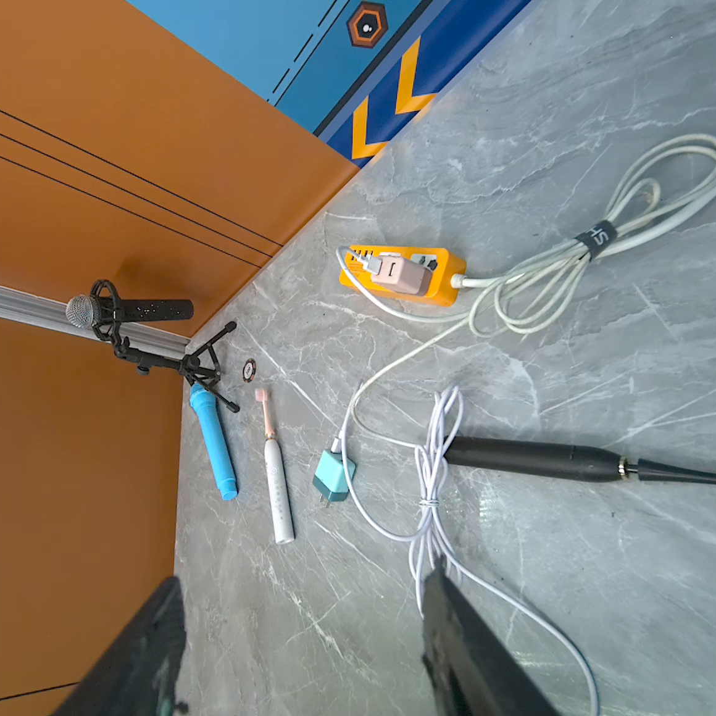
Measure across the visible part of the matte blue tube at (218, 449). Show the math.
Physical span: about 22.1 cm
Endpoints: (197, 383), (234, 497)
Apparent span = sqrt((234 - 197)^2 + (497 - 383)^2) = 120 px
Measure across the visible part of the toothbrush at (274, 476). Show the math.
Physical span: about 21.9 cm
Endpoints: (260, 387), (285, 543)
Apparent span = sqrt((285 - 260)^2 + (543 - 387)^2) = 158 px
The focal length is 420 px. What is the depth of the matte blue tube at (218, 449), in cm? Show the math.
Depth = focal length * physical span / apparent span = 420 * 22.1 / 120 = 77.3 cm
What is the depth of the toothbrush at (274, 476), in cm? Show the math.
Depth = focal length * physical span / apparent span = 420 * 21.9 / 158 = 58.2 cm
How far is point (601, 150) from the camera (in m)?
0.347
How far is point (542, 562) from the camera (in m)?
0.321
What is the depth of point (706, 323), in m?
0.274
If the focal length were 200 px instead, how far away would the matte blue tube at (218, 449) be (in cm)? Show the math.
Depth = focal length * physical span / apparent span = 200 * 22.1 / 120 = 36.8 cm
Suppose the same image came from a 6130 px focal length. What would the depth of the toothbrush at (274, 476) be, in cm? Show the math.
Depth = focal length * physical span / apparent span = 6130 * 21.9 / 158 = 849.7 cm
